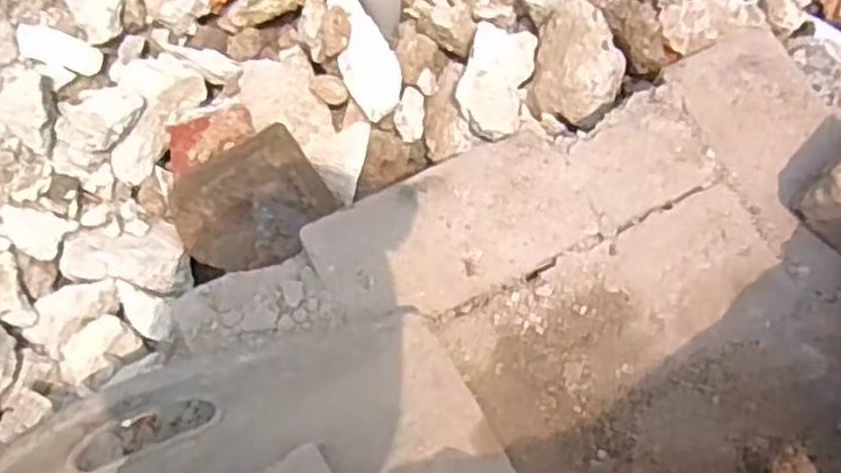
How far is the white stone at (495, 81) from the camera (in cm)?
76.0
